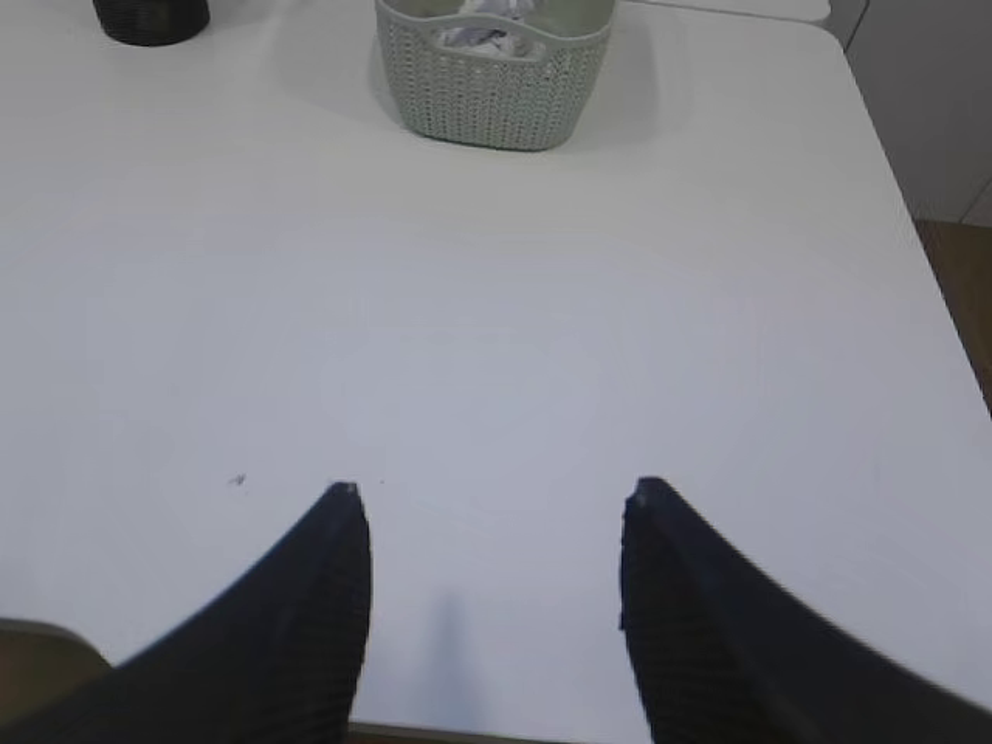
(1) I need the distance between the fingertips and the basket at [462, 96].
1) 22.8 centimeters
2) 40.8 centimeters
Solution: 2
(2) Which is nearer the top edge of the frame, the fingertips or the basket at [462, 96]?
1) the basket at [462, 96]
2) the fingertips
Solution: 1
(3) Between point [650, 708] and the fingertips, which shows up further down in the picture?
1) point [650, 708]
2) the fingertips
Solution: 1
